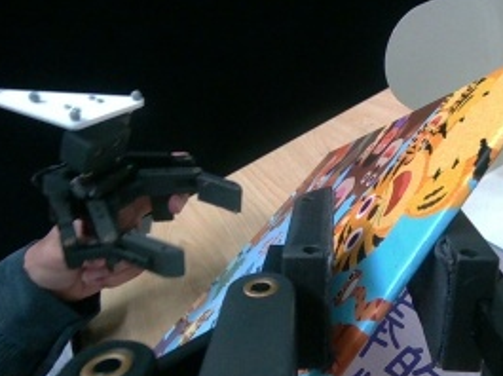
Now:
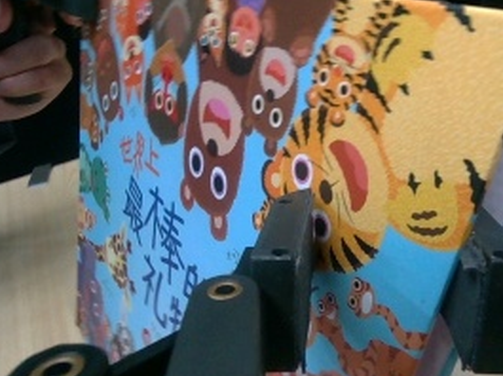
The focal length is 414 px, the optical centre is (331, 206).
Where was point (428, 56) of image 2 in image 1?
moved
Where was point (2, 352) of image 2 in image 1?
out of view
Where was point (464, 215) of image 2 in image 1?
moved
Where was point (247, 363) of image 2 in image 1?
on the gripper
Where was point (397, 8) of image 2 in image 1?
moved
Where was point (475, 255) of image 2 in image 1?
on the gripper
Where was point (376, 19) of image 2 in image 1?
moved
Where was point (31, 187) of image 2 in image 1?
hidden
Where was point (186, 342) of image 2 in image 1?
on the gripper
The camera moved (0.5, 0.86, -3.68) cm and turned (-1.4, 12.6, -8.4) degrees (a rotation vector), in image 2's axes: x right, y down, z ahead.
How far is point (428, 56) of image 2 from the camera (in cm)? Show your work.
Same point in image 1: it moved, so can't triangulate
Depth ~ 7.1 cm
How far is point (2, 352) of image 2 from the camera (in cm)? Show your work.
Same point in image 1: out of view, so can't triangulate
Depth ~ 30.7 cm
